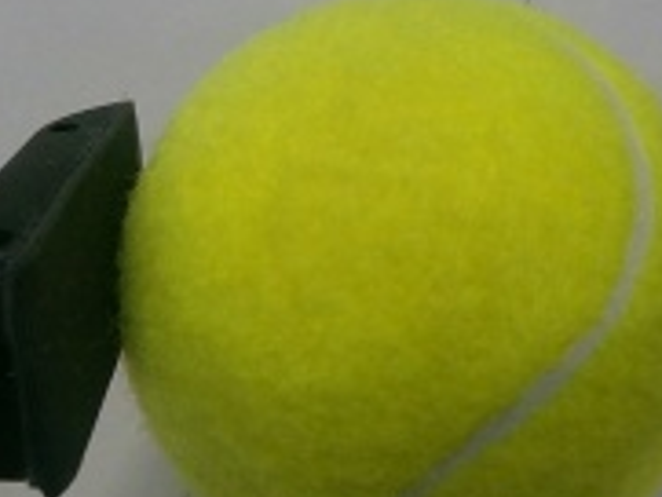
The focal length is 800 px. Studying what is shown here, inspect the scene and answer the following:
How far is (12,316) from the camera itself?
0.076 m

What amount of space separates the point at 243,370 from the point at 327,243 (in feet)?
0.051

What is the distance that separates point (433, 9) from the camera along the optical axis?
9.4cm

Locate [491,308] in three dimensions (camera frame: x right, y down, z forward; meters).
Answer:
(0.016, 0.006, 0.076)

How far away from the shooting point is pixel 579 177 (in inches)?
3.18

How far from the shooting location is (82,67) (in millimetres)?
153

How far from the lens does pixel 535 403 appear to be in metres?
0.077

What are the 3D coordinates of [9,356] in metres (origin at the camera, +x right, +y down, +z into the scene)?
(-0.031, 0.010, 0.077)

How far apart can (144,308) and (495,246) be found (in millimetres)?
40

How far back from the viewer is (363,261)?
78 mm

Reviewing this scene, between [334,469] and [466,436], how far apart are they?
1.3 cm

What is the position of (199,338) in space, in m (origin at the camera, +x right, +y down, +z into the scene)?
(-0.014, 0.009, 0.084)

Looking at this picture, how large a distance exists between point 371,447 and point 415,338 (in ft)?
0.038

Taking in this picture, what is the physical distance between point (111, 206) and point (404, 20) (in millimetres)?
42

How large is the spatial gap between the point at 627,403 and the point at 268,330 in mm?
37

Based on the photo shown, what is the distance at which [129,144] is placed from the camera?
0.104m

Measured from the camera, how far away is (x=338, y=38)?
9.1 centimetres

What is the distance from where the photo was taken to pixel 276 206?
8.2cm
